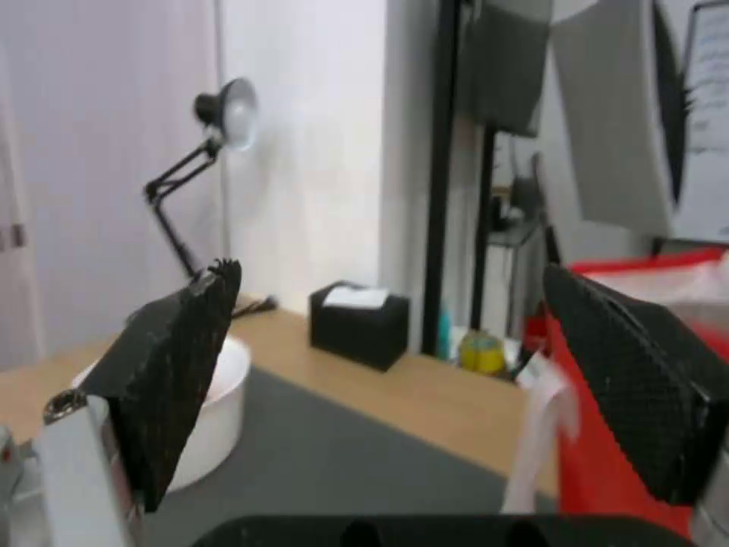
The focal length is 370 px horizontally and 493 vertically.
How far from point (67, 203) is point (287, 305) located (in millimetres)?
676

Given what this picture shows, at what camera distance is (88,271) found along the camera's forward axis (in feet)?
3.659

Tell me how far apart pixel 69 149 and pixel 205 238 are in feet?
1.348

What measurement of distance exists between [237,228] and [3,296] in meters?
0.629

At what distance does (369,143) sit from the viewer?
0.858 meters

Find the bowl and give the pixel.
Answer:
(220, 403)

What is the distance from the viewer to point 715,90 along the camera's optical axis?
1953mm

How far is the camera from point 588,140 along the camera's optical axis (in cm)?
155.5

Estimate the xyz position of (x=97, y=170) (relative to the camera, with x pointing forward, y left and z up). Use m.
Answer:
(1.107, 0.819, 0.235)

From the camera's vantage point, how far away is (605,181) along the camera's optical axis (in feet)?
5.086

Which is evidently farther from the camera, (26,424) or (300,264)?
(300,264)

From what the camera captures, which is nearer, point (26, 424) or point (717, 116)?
point (26, 424)

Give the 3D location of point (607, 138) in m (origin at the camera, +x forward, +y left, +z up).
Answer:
(1.444, -0.966, 0.402)

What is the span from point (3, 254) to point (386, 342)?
3.405 ft

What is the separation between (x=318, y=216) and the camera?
3.148 ft

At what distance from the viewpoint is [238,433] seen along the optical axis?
0.562 metres

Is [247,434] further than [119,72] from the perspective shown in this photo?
No

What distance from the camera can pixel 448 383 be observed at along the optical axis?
0.750m
